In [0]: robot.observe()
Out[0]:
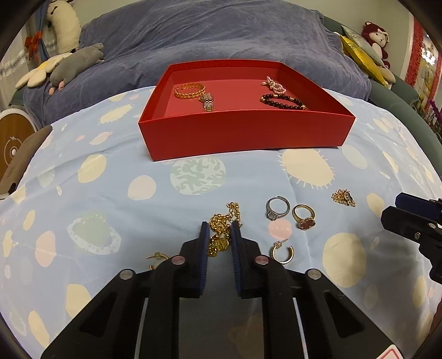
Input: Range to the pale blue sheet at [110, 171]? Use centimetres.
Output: 16.2 centimetres
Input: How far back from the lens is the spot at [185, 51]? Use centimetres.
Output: 58.9 centimetres
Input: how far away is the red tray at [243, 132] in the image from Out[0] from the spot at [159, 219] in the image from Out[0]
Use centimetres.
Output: 10.9 centimetres
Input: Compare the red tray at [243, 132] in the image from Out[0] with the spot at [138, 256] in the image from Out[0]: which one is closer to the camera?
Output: the spot at [138, 256] in the image from Out[0]
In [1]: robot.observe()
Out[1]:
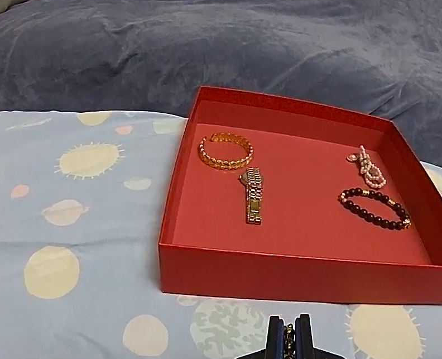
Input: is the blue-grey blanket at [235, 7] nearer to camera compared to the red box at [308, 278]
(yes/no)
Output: no
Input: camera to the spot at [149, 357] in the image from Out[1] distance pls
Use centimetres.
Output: 18.9 centimetres
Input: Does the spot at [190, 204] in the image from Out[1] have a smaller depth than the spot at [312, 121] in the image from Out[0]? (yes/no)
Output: no
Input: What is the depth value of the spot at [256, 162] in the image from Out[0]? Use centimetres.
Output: 17.0 centimetres
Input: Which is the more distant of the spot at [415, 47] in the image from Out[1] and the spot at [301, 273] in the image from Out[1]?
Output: the spot at [415, 47] in the image from Out[1]
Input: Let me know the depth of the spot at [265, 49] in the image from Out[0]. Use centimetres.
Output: 65.2 centimetres
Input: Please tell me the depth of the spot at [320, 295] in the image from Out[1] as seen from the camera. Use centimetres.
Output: 22.7 centimetres
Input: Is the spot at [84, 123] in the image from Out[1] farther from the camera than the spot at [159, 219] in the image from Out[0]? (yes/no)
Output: yes
